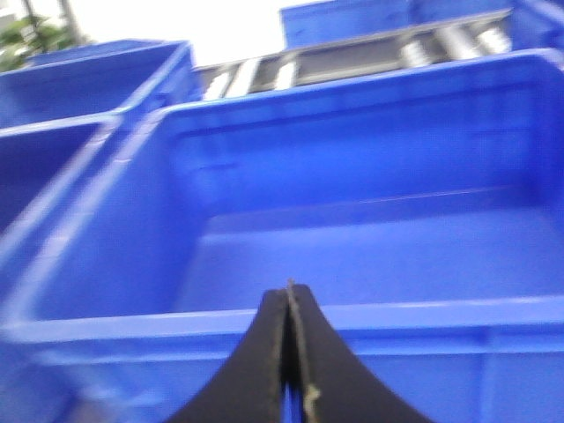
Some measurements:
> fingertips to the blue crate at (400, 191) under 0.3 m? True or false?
False.
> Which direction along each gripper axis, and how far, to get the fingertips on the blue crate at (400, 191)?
Right by 0.143 m, down by 0.106 m, forward by 0.409 m.
